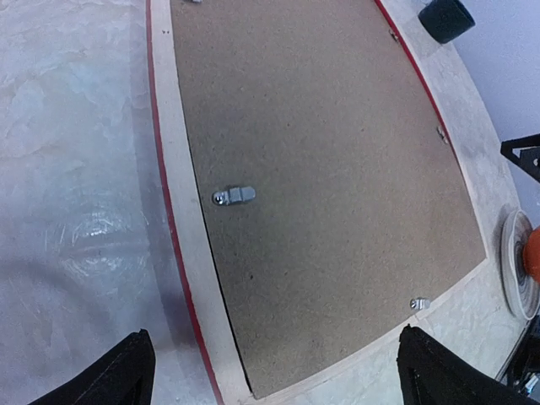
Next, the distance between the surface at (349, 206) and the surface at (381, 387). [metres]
0.151 m
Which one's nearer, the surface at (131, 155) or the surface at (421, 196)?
The surface at (131, 155)
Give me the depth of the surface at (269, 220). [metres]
0.173 m
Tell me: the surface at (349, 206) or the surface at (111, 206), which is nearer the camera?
The surface at (111, 206)
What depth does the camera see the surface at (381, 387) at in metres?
0.198 m
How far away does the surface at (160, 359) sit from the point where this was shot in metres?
0.140 m
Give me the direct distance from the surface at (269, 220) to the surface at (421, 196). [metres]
0.159 m
